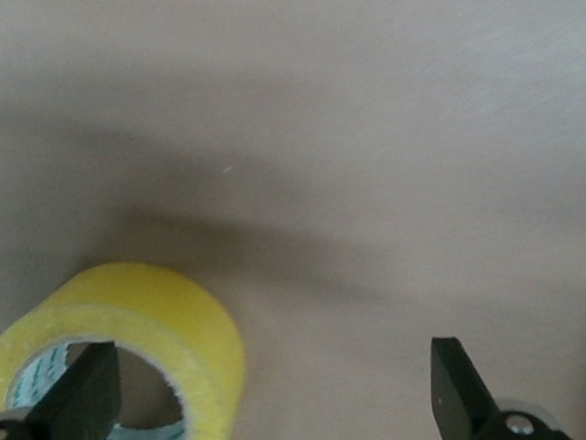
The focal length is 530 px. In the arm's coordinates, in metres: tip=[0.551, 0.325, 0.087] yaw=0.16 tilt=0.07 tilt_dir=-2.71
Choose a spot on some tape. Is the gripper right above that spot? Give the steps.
Tape: at (140, 305)
Going straight down, the gripper lands at: (298, 255)
Gap right in the picture ≈ -0.062 m
Gap up in the picture ≈ -0.009 m
Picture right, in the arm's axes = (cos(yaw), sin(yaw)) = (cos(0.16), sin(0.16)) = (0.987, 0.159)
Picture up, in the arm's axes = (-sin(yaw), cos(yaw)) = (-0.159, 0.987)
Move = gap right · picture right + gap up · picture up = -0.062 · (0.987, 0.159) + (-0.009) · (-0.159, 0.987) = (-0.060, -0.019) m
New position = tip + move = (0.551, 0.325) + (-0.060, -0.019) = (0.491, 0.306) m
Length of the move = √((-0.060)² + (-0.019)²) = 0.063 m
Lined up (within 0.02 m)? 0.063 ≥ 0.02, so no
